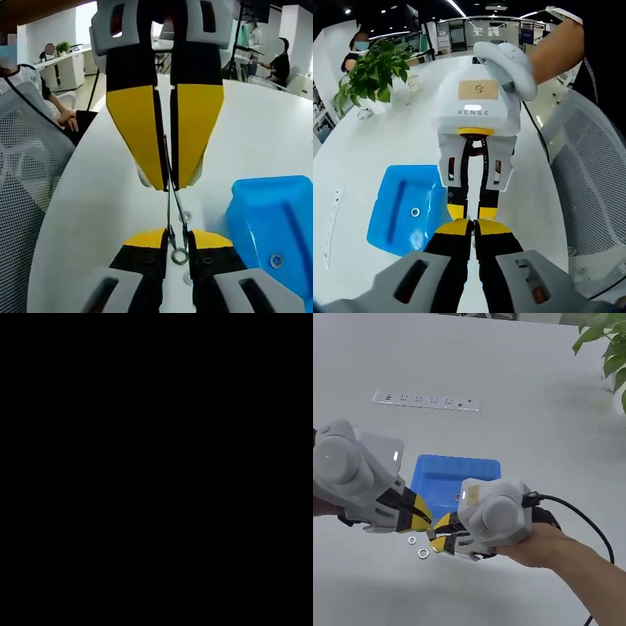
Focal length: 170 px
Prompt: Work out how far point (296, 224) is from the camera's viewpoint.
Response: 14.9cm

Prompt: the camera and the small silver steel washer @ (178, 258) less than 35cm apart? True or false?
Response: true

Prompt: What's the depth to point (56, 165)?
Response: 24.6cm

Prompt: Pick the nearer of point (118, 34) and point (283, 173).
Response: point (118, 34)

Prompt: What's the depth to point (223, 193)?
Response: 20.7cm

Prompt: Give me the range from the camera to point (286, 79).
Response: 143.4cm

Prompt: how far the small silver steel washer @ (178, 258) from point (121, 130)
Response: 14.3cm

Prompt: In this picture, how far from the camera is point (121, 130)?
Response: 6.8cm

